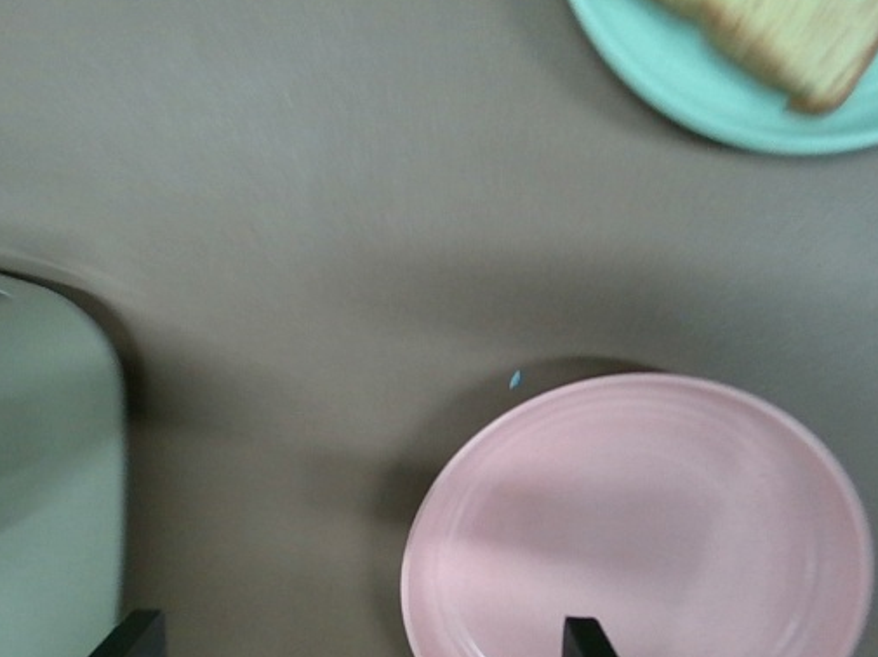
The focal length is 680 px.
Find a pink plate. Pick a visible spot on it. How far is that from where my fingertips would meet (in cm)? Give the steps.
Where the fingertips would meet: pixel (364, 653), depth ≈ 16.4 cm
Pink plate: pixel (635, 567), depth ≈ 31.6 cm
Forward = object depth − fingertip depth = 31.6 − 16.4 = 15.2 cm
Right of the fingertips ≈ 11.8 cm
Down from the fingertips ≈ 1.7 cm
Distance = √(forward² + right² + down²) = √(15.2² + 11.8² + 1.7²) = 19.3 cm
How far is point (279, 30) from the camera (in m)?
0.264
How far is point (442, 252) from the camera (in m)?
0.283
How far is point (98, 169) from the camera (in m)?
0.282
